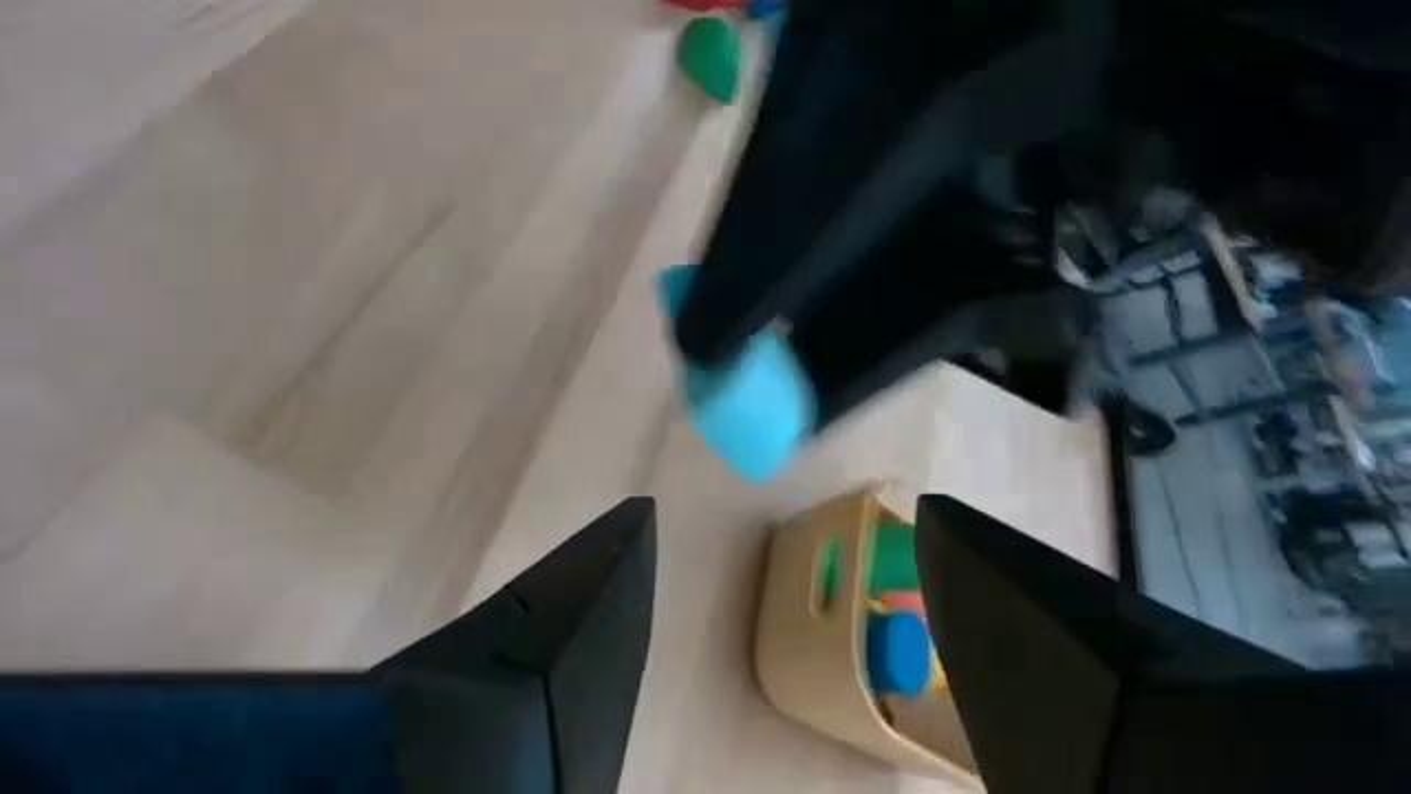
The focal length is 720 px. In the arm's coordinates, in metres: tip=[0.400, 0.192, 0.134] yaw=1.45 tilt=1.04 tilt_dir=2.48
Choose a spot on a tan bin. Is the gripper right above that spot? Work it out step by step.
Tan bin: pixel (810, 664)
Going straight down, the gripper lands at: (424, 629)
Error right in the image ≈ 0.131 m
Error up in the image ≈ -0.001 m
Image right, in the arm's axes = (cos(yaw), sin(yaw)) = (cos(1.45), sin(1.45)) = (0.121, 0.993)
Image up, in the arm's axes = (-sin(yaw), cos(yaw)) = (-0.993, 0.121)
Move = error right × image right + error up × image up = 0.131 × (0.121, 0.993) + (-0.001) × (-0.993, 0.121) = (0.017, 0.130) m
Goal = tip + move = (0.400, 0.192) + (0.017, 0.130) = (0.417, 0.322) m
Length of the move = √(0.017² + 0.130²) = 0.131 m
Lined up (within 0.02 m)? 0.131 ≥ 0.02, so no
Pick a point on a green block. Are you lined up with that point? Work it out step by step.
Green block: pixel (708, 54)
Going straight down, the gripper lands at: (424, 629)
Error right in the image ≈ 0.082 m
Error up in the image ≈ 0.293 m
Image right, in the arm's axes = (cos(yaw), sin(yaw)) = (cos(1.45), sin(1.45)) = (0.121, 0.993)
Image up, in the arm's axes = (-sin(yaw), cos(yaw)) = (-0.993, 0.121)
Move = error right × image right + error up × image up = 0.082 × (0.121, 0.993) + 0.293 × (-0.993, 0.121) = (-0.281, 0.117) m
Goal = tip + move = (0.400, 0.192) + (-0.281, 0.117) = (0.119, 0.309) m
Length of the move = √((-0.281)² + 0.117²) = 0.304 m
Lined up (within 0.02 m)? 0.304 ≥ 0.02, so no
